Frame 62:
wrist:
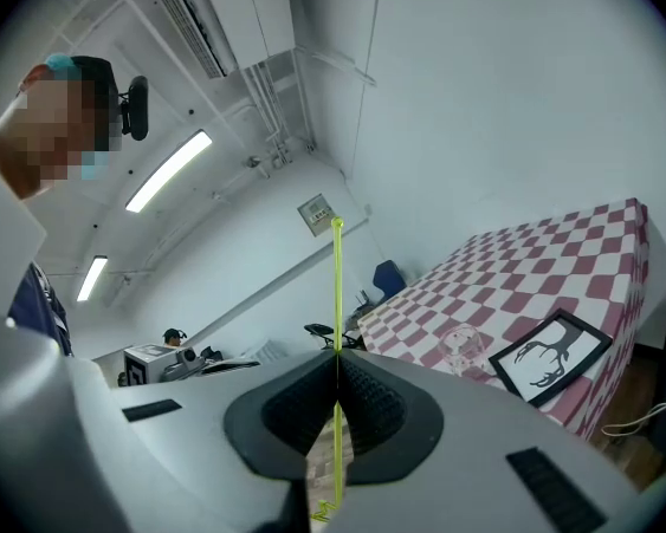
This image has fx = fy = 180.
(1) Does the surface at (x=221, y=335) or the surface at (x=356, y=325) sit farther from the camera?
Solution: surface at (x=221, y=335)
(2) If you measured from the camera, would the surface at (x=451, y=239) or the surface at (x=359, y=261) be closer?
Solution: surface at (x=451, y=239)
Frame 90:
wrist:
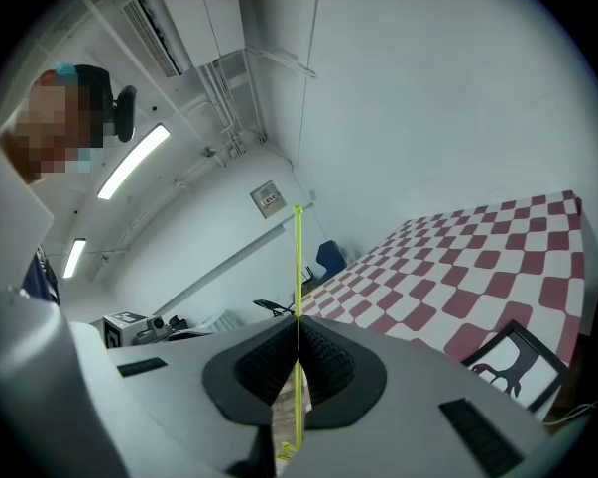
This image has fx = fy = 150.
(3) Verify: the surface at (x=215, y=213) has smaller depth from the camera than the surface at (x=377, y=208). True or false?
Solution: false
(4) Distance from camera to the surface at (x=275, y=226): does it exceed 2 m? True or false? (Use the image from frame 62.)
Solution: true
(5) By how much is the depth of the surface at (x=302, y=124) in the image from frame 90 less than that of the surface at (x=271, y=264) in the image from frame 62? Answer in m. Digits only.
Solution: 1.39
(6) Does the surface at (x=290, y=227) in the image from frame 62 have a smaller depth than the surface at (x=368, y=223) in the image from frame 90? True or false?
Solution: false
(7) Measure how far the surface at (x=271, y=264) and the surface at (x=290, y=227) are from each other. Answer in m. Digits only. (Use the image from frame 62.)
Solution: 0.67
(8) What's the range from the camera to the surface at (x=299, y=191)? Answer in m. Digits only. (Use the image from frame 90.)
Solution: 2.67
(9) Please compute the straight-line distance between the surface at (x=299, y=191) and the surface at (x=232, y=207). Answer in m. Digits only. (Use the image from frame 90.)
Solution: 1.27
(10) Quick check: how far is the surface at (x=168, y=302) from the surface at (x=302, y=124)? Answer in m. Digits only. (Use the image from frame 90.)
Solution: 4.04
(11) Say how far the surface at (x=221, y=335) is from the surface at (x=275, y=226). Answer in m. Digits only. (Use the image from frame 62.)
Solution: 2.23
